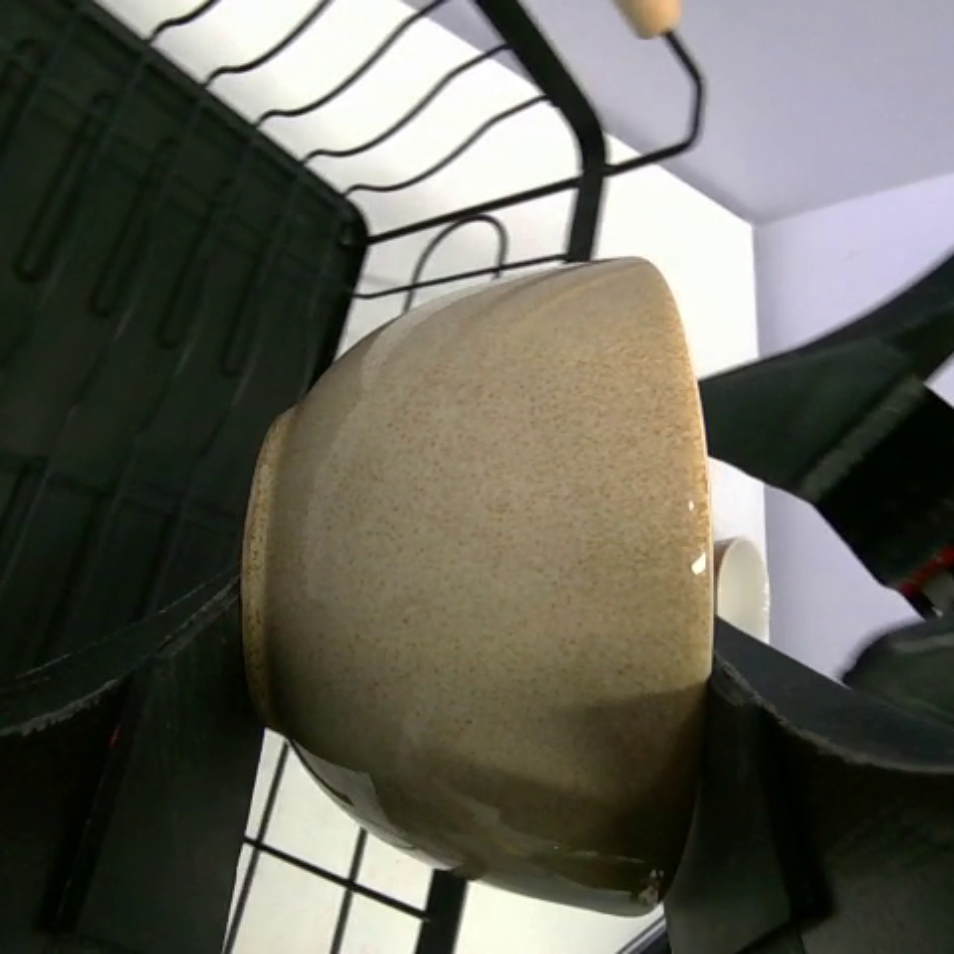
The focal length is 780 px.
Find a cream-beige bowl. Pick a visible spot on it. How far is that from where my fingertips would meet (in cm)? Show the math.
Where the fingertips would meet: at (457, 574), depth ≈ 14.9 cm
Cream-beige bowl: at (491, 577), depth ≈ 9.7 cm
Ahead = object depth − fingertip depth = 9.7 − 14.9 = -5.2 cm
Right of the fingertips ≈ 0.6 cm
Down from the fingertips ≈ -0.6 cm
Straight-line distance = √(ahead² + right² + down²) = √((-5.2)² + 0.6² + (-0.6)²) = 5.3 cm
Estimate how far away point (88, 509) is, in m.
0.318
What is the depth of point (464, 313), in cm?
11.6
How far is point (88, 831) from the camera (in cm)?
6.9
